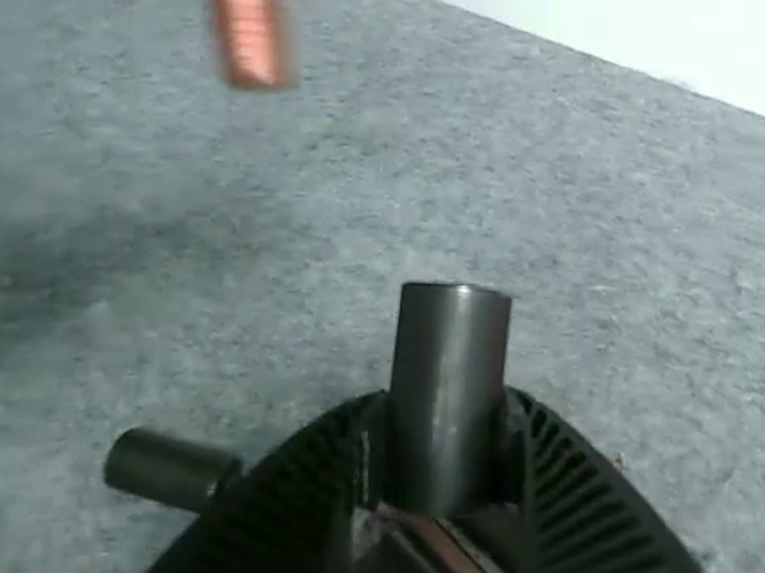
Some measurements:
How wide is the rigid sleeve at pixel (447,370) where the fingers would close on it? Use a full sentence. The estimated width of the rigid sleeve at pixel (447,370) is 19 mm.
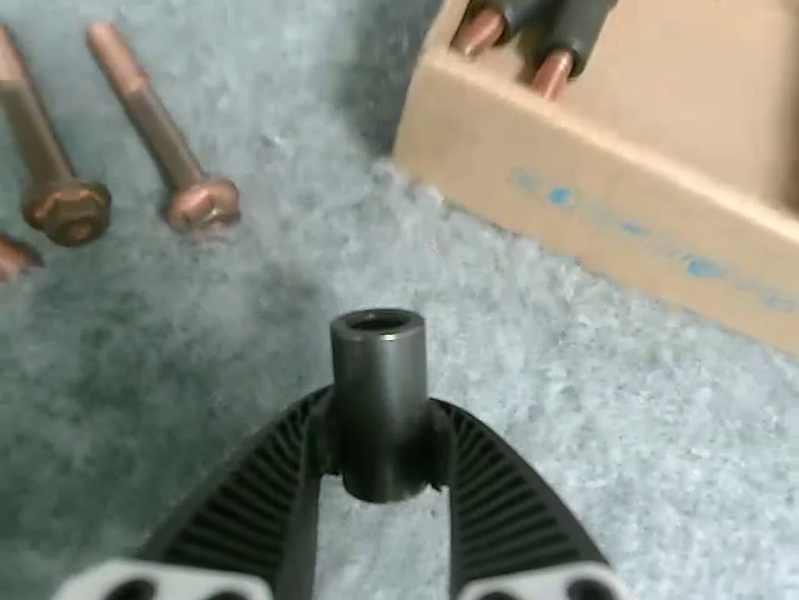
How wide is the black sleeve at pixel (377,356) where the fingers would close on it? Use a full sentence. The estimated width of the black sleeve at pixel (377,356) is 22 mm.
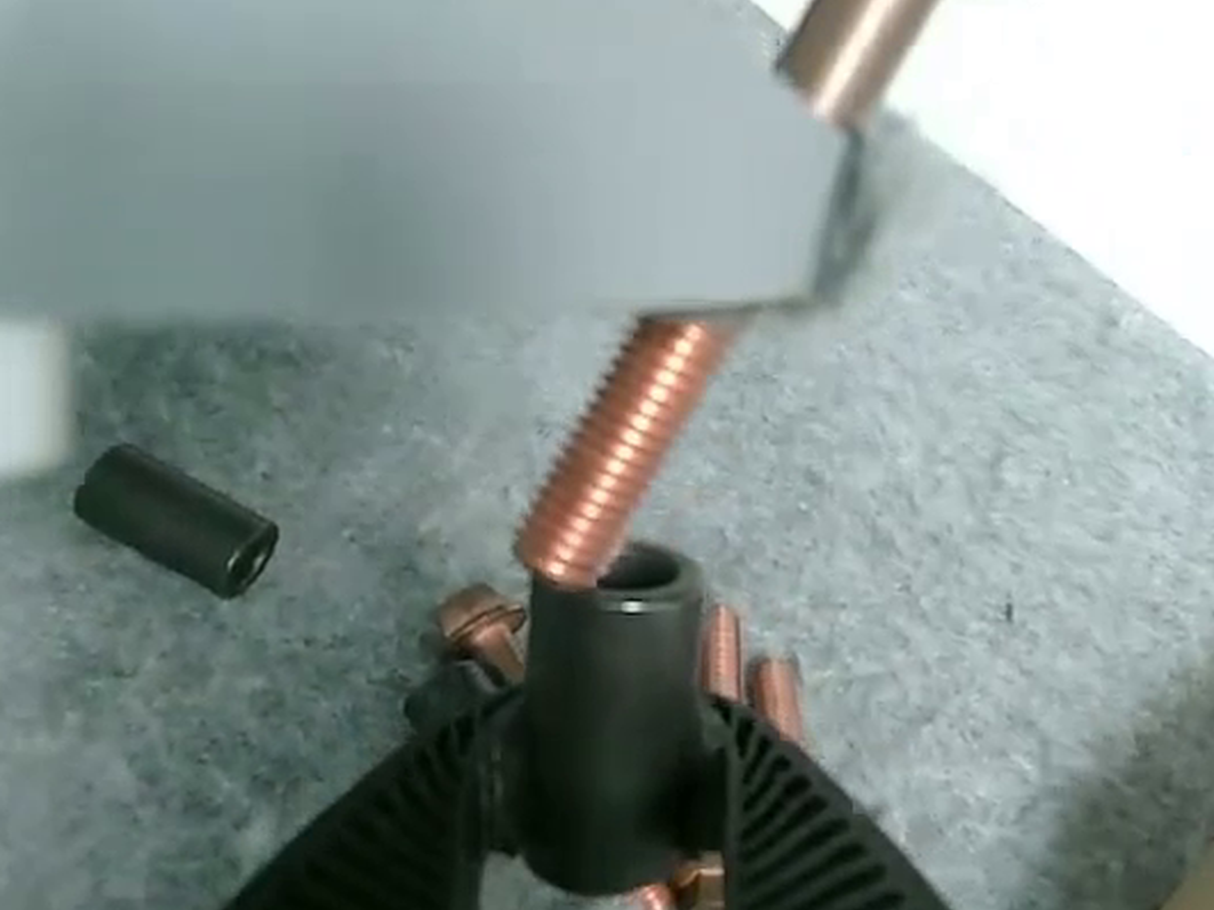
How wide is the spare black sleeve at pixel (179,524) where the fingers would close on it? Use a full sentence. The estimated width of the spare black sleeve at pixel (179,524) is 18 mm.
